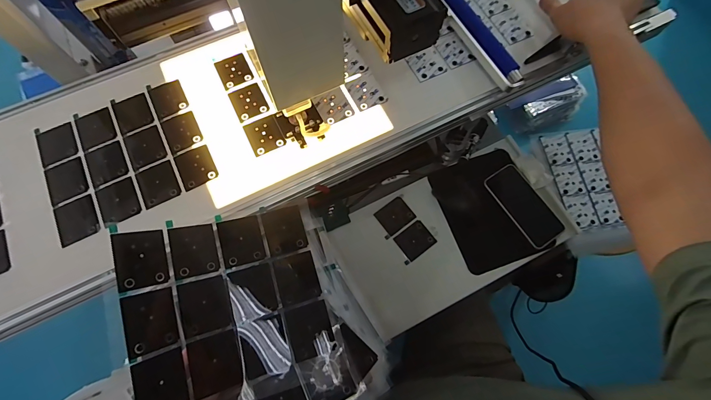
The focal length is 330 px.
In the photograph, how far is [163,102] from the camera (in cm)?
55.6

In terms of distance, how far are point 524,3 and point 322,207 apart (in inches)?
21.26

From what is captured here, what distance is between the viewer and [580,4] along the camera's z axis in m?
0.49

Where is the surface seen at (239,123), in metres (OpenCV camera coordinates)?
(-0.189, -0.124, 0.542)

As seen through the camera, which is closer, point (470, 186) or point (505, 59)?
point (505, 59)

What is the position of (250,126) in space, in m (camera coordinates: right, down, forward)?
(-0.170, -0.119, 0.540)

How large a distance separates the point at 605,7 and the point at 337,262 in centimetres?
53.1

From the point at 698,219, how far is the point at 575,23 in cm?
33.7

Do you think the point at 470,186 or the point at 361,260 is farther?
the point at 470,186

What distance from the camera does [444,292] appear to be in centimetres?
60.2

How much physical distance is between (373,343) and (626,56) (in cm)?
48.6

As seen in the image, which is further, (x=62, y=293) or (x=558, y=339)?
(x=558, y=339)

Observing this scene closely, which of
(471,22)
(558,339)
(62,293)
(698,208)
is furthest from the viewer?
(558,339)

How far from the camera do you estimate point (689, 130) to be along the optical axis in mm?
355

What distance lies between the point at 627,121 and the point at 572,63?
0.898 feet

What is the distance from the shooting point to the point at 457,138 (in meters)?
0.65

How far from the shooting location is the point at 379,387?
43.0 cm

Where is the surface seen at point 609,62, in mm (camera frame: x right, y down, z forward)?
(324, -175, 425)

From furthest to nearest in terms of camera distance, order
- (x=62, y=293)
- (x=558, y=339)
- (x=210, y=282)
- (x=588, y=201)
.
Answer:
(x=558, y=339) > (x=588, y=201) > (x=62, y=293) > (x=210, y=282)

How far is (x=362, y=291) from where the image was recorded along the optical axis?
1.777 feet

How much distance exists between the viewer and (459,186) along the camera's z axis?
2.115ft

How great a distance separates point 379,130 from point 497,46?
254mm

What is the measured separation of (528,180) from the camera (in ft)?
2.18
